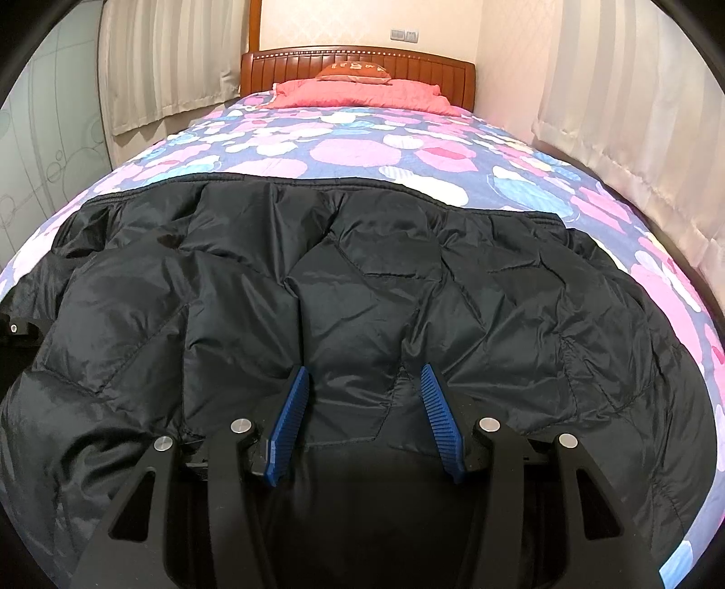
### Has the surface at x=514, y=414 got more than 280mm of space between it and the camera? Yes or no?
No

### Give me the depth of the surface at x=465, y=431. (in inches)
2.8in

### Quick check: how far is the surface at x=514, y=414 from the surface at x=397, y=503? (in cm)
6.9cm

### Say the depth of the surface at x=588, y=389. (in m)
0.116m

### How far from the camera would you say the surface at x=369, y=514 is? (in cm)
8.0cm

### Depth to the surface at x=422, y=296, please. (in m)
0.144m

